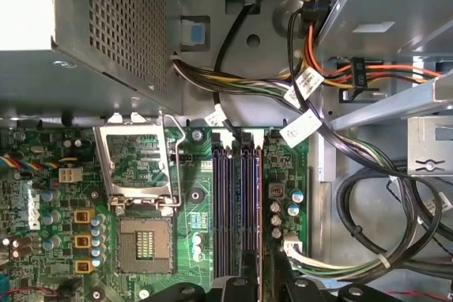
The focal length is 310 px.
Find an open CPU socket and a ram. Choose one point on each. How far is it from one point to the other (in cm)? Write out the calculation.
Open CPU socket: at (148, 243), depth: about 22.9 cm
Ram: at (260, 209), depth: about 21.2 cm
Offset in the image plane: about 8.6 cm
Depth offset = 22.9 - 21.2 = 1.7 cm
Distance = sqrt(offset in the image plane^2 + depth offset^2) = sqrt(8.6^2 + 1.7^2) = 8.8 cm
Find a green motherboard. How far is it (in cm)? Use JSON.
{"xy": [61, 209], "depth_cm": 23.1}
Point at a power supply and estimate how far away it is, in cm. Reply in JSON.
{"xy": [108, 18], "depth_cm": 11.6}
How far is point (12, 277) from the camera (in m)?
0.234
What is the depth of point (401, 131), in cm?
23.0
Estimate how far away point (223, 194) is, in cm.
22.0
